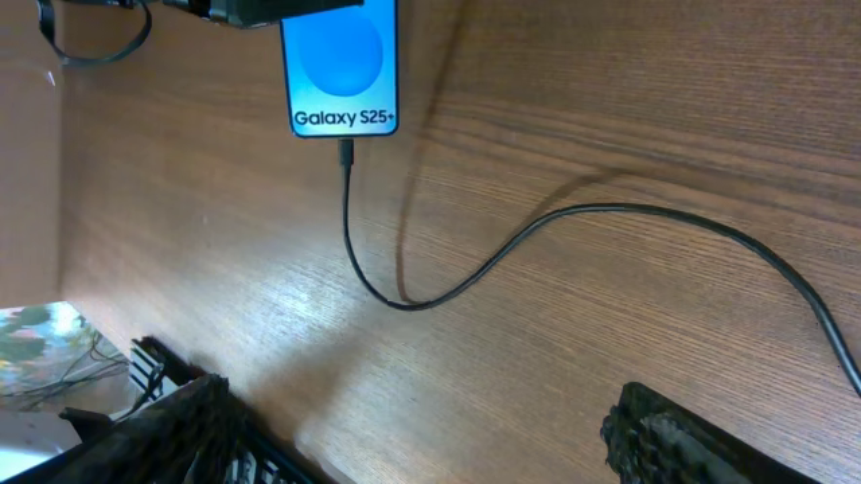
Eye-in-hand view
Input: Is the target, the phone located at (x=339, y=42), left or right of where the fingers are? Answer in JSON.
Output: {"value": "left"}
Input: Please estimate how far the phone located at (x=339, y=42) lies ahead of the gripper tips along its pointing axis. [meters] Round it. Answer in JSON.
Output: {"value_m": 0.24}
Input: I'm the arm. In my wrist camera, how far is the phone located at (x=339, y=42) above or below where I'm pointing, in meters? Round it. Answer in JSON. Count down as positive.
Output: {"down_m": -0.07}
